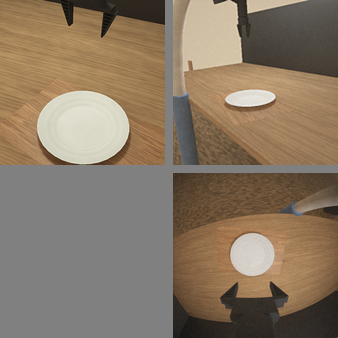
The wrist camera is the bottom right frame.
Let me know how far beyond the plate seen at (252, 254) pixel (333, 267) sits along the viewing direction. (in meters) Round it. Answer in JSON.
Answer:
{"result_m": 0.10}
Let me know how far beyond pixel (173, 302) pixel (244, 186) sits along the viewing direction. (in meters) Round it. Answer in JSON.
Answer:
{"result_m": 0.64}
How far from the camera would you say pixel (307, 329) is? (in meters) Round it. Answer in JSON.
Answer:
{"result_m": 0.39}
